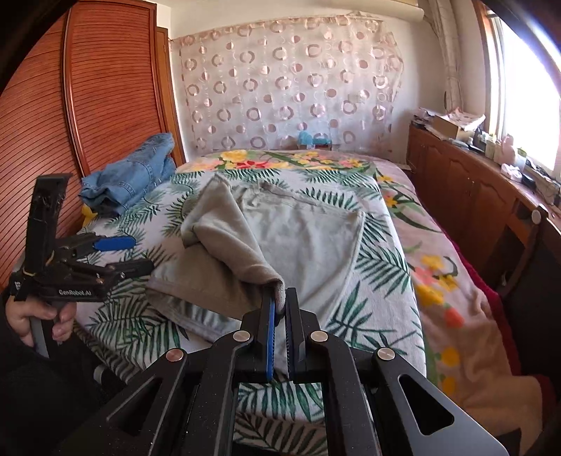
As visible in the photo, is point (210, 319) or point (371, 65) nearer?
point (210, 319)

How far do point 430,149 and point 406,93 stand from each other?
669mm

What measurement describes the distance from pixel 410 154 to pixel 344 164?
3.657ft

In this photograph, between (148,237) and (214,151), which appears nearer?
(148,237)

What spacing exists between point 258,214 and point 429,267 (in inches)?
20.49

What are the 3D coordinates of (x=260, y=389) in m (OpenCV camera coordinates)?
(-0.013, 0.106, 0.133)

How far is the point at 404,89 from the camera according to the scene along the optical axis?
4.756 feet

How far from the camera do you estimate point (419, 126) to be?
1.515 metres

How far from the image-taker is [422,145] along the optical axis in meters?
1.482

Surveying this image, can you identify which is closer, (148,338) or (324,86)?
(148,338)

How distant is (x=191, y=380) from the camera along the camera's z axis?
0.061 m

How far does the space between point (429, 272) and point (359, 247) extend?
439 mm

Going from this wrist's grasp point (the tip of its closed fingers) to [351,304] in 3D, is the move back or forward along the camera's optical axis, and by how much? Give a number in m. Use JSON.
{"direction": "forward", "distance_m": 0.052}

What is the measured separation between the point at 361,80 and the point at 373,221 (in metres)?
1.983

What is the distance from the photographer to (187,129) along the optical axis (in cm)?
205.7

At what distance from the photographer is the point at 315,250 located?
0.773 ft

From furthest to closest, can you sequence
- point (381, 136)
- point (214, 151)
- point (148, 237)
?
point (214, 151)
point (381, 136)
point (148, 237)

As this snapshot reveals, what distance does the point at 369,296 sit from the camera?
0.186 meters

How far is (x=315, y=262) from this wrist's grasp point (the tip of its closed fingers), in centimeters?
9.9

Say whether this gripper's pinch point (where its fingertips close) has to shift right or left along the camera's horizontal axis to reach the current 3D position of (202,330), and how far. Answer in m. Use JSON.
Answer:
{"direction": "left", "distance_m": 0.064}

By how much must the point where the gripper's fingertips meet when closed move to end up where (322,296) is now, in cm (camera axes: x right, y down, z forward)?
(3.7, 1.1, 5.7)

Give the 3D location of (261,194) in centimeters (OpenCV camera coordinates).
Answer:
(-2.8, -7.6, 34.5)

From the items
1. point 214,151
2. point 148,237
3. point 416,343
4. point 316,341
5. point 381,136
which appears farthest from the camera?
point 214,151

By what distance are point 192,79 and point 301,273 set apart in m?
2.438

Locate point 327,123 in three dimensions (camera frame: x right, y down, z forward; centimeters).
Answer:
(46.0, -112.6, 184.6)

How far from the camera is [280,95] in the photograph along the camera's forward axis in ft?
5.721

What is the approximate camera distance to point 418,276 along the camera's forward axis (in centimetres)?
49.8
